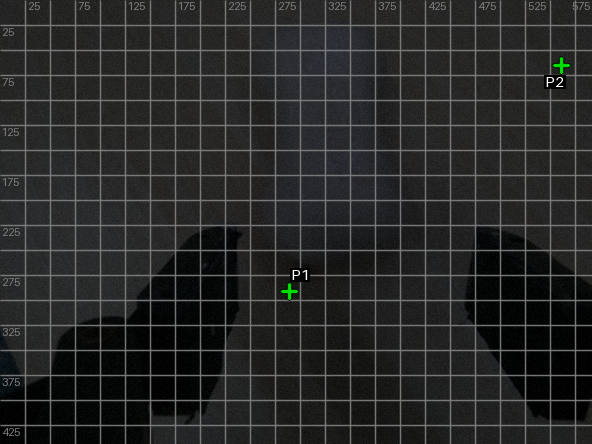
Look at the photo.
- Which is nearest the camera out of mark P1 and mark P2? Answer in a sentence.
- Between mark P1 and mark P2, the lens is nearest to mark P1.
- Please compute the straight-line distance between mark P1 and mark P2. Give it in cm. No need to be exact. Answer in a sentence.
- Taking depth into account, mark P1 and mark P2 are 16 cm apart.
